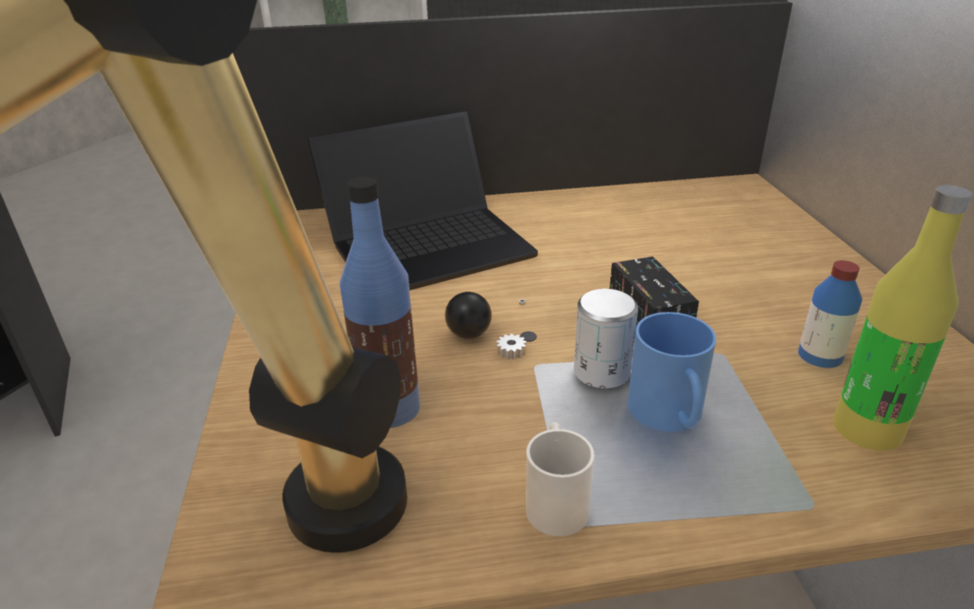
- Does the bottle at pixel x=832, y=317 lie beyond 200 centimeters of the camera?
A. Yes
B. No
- B.
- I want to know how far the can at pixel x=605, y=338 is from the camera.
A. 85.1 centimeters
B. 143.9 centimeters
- A.
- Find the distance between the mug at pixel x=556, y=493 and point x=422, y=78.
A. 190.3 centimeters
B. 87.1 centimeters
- B.
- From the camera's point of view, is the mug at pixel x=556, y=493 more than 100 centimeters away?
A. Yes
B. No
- B.
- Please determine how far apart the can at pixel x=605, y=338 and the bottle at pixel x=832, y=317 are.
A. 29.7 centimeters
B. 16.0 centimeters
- A.
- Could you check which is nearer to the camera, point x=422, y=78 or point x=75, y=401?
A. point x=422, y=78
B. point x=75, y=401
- A.
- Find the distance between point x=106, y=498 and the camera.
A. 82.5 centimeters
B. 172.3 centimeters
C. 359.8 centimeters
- B.
